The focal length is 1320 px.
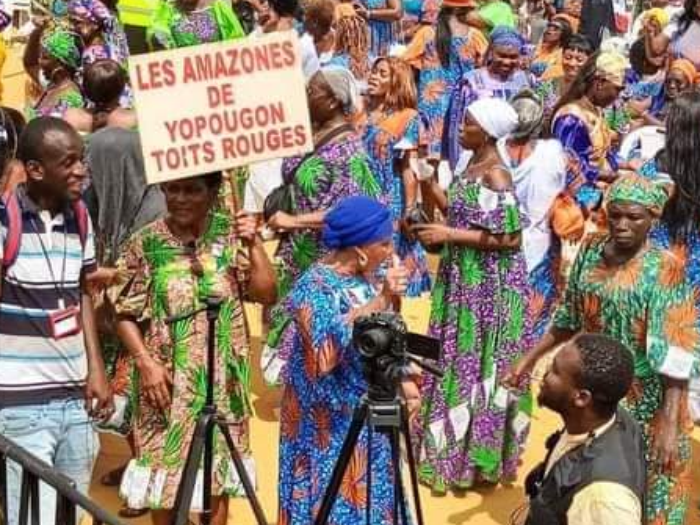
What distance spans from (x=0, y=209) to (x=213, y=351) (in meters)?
0.81

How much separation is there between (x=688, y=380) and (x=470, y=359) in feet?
4.27

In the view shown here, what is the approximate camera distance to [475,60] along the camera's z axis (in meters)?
9.18

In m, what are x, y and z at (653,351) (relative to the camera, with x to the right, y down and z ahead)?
(1.04, 0.30, 4.52)

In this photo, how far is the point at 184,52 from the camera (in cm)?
410

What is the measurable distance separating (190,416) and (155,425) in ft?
0.46

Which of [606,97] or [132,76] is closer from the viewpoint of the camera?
[132,76]

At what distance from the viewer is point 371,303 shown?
4193 mm

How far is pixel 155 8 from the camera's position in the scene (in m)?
9.79

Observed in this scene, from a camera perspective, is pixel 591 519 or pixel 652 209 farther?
pixel 652 209

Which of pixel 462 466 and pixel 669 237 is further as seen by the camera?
pixel 462 466

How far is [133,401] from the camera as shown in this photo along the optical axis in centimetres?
487

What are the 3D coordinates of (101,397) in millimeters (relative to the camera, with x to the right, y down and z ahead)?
(-843, 455, 4508)

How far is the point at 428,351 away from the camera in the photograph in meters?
3.74

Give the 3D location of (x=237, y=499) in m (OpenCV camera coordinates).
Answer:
(-0.50, 1.04, 5.89)

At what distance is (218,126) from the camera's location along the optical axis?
419cm

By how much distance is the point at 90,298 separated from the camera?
4509mm

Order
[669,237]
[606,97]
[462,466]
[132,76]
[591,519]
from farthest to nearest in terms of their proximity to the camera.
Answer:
[606,97]
[462,466]
[669,237]
[132,76]
[591,519]

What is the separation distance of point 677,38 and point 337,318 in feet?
19.1

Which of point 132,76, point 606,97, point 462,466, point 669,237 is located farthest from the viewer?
point 606,97

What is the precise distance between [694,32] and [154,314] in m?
5.72

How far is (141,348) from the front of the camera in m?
4.52

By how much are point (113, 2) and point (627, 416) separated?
698cm
